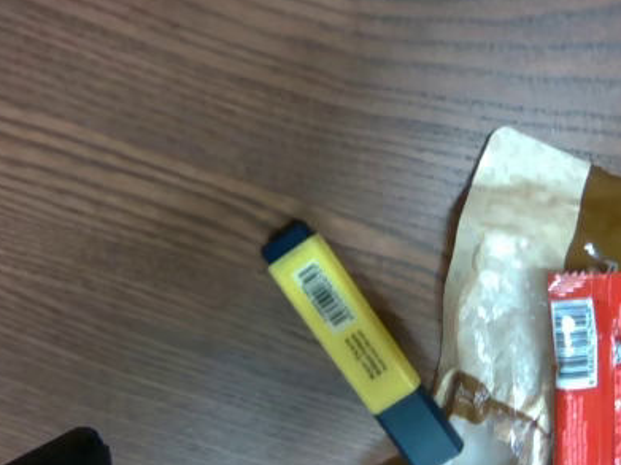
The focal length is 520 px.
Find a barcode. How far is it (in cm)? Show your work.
Position in the image: (575, 337)
Edges: (572, 300), (578, 388)
Apparent size = sqrt((578 - 572)^2 + (388 - 300)^2) = 88 px
Real size ≈ 3.3 cm
Depth = focal length * real size / apparent size = 520 * 3.3 / 88 = 19.5 cm
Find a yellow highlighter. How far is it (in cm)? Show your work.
Position in the image: (310, 275)
Edges: (280, 231), (441, 463)
Apparent size = sqrt((441 - 280)^2 + (463 - 231)^2) = 282 px
Real size ≈ 11.7 cm
Depth = focal length * real size / apparent size = 520 * 11.7 / 282 = 21.6 cm
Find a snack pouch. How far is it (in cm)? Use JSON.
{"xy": [558, 216], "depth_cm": 20.5}
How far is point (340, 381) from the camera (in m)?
0.232
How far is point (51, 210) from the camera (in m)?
0.214
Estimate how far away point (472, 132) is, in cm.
21.2
